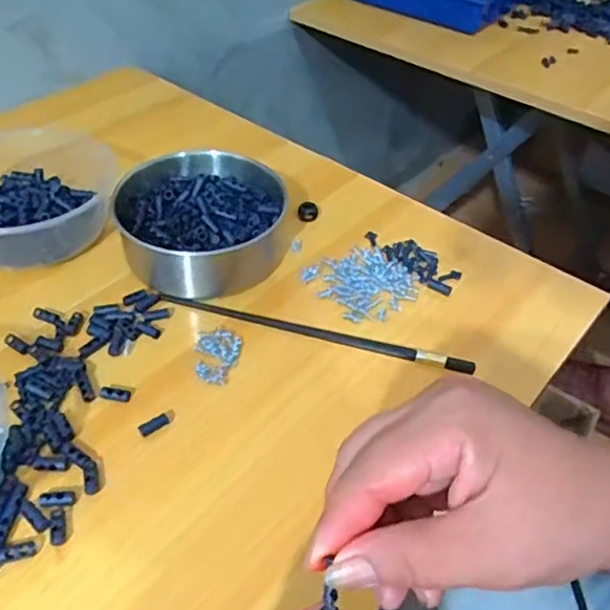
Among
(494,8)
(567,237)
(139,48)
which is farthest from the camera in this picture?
(567,237)

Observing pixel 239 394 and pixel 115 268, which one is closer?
pixel 239 394

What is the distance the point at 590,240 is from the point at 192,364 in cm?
96.1

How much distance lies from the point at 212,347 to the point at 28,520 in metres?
0.152

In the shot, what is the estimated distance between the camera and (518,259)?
51.5 cm

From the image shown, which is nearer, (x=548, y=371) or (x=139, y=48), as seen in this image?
(x=548, y=371)

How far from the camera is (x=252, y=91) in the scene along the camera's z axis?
32.91 inches

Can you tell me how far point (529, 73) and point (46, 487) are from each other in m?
0.658

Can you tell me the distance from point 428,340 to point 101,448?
22.9 cm

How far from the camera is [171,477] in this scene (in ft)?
1.200

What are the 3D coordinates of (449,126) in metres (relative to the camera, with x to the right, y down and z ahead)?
(0.285, -0.353, 1.243)

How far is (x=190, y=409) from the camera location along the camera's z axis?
0.401m

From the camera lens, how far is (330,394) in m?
0.415

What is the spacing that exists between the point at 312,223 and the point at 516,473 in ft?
1.159

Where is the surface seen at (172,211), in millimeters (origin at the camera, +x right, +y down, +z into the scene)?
(-105, -74, 500)

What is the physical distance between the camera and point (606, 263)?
115.5 cm

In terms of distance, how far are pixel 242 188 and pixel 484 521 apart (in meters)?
0.361

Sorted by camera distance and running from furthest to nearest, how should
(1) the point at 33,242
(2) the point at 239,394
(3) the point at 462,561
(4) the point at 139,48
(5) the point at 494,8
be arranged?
(5) the point at 494,8 > (4) the point at 139,48 > (1) the point at 33,242 > (2) the point at 239,394 > (3) the point at 462,561

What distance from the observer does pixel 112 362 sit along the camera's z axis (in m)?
0.421

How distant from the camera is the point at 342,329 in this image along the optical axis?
45.3cm

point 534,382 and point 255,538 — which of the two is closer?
point 255,538

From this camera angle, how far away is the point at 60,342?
1.411ft

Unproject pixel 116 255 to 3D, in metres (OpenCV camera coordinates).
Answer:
(-0.141, -0.037, 0.476)
